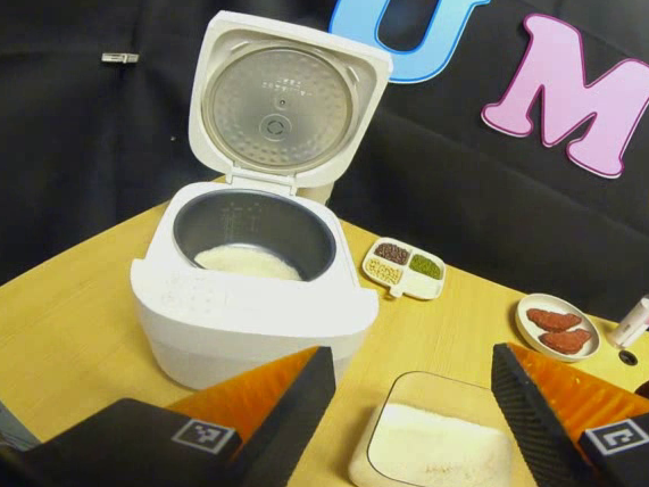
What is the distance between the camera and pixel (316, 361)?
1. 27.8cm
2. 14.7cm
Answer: 2
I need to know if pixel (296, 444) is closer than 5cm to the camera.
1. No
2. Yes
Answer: 1
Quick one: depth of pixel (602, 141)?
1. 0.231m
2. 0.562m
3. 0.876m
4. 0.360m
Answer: 2
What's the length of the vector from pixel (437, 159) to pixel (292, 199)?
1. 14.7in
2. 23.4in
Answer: 1
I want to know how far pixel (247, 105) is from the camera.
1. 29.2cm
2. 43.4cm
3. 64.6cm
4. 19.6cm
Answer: 2
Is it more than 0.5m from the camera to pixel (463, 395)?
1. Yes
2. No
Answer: 2
